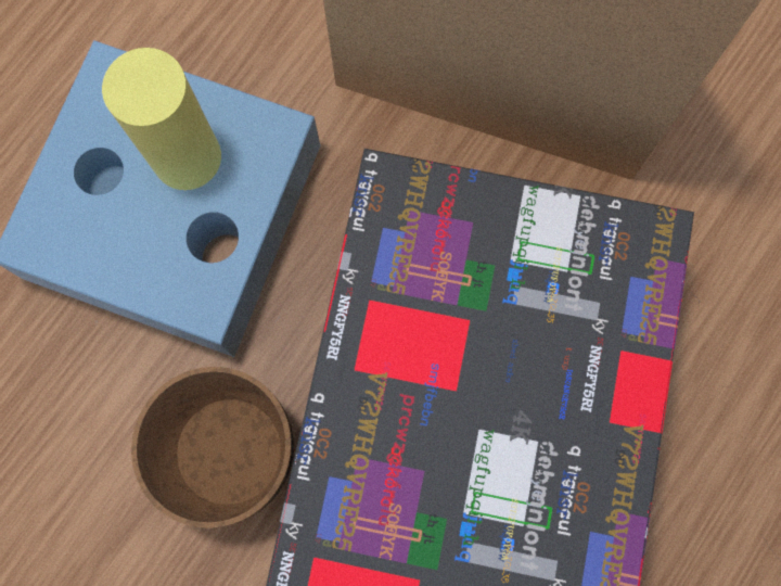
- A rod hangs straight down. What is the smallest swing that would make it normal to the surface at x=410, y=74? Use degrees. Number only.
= 90
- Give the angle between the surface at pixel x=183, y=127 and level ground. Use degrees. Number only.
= 90
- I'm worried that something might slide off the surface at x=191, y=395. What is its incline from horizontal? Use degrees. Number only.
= 78
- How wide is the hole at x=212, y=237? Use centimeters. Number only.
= 2
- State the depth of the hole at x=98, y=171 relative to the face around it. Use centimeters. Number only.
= 2
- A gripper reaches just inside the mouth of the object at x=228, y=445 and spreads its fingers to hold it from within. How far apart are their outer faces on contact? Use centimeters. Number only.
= 5
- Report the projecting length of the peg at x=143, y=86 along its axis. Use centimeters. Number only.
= 6
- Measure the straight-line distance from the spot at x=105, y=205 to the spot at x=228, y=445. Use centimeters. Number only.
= 9
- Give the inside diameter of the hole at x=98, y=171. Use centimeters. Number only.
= 2
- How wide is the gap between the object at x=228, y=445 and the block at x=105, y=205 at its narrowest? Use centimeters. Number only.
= 1
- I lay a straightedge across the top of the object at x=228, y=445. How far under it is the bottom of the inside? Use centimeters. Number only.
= 3
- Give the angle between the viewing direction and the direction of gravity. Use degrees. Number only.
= 12
